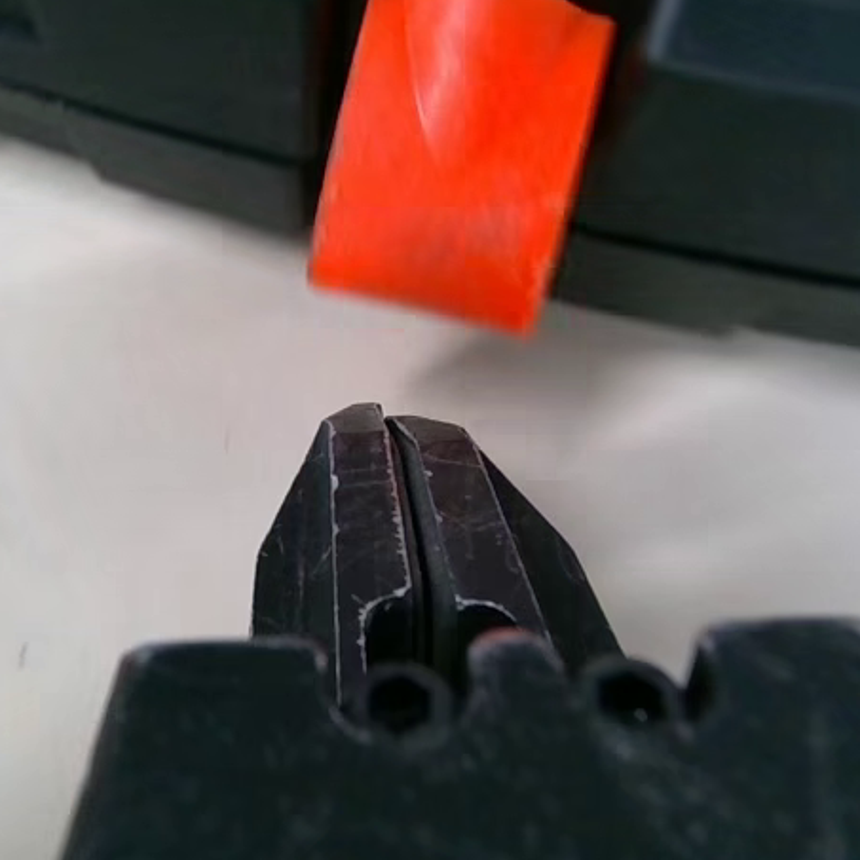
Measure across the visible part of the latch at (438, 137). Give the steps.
True size ≈ 2.7 cm
Endpoints: (339, 114), (579, 171)
Apparent size = √((579 - 339)² + (171 - 114)²) = 247 px
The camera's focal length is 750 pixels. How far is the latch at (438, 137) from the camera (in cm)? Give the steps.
Distance from the camera = focal length · true size / apparent size = 750 · 2.7 / 247 = 8.2 cm
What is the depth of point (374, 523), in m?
0.074
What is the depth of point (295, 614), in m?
0.065
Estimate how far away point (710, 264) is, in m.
0.099
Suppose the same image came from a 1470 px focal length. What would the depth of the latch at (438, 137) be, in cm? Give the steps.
Distance from the camera = focal length · true size / apparent size = 1470 · 2.7 / 247 = 16.1 cm
